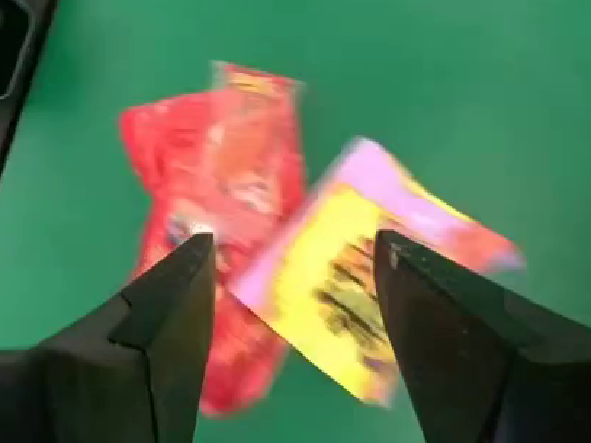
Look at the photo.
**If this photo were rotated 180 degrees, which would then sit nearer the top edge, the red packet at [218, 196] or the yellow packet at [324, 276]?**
The yellow packet

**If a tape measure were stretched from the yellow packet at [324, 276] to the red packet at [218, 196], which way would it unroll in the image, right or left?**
Left

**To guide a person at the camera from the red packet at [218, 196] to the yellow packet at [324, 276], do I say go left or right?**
Right

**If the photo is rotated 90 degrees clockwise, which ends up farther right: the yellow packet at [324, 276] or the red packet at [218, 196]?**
The red packet

